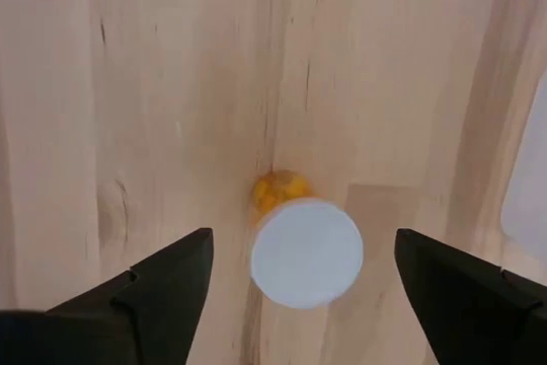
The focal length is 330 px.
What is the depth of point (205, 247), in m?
0.09
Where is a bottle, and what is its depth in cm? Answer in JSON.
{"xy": [306, 251], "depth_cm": 12.6}
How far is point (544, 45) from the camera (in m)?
0.19
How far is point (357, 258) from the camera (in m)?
0.13
